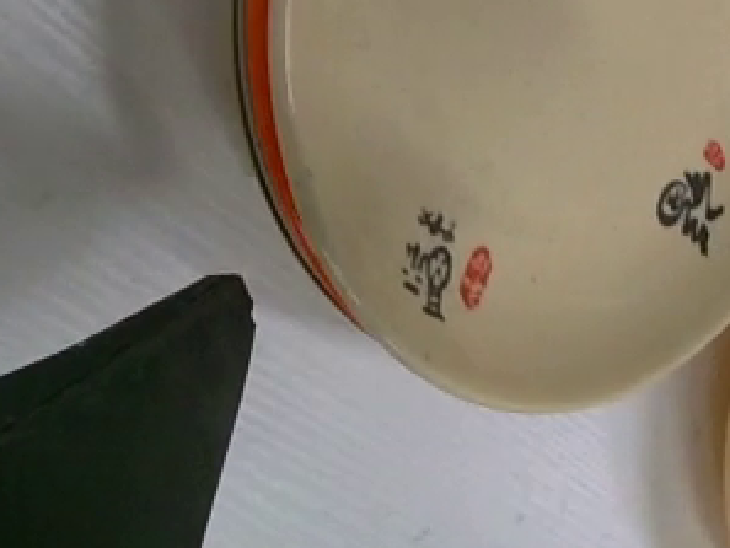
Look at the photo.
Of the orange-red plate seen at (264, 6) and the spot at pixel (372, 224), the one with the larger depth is the spot at pixel (372, 224).
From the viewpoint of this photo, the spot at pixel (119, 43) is one hundred sixty-two millimetres away.
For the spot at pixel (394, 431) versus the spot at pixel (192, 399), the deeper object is the spot at pixel (394, 431).
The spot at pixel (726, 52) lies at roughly two hundred six millimetres from the camera.
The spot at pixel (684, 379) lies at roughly two hundred fifty-seven millimetres from the camera.
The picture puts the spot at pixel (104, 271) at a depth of one hundred seventy-three millimetres.
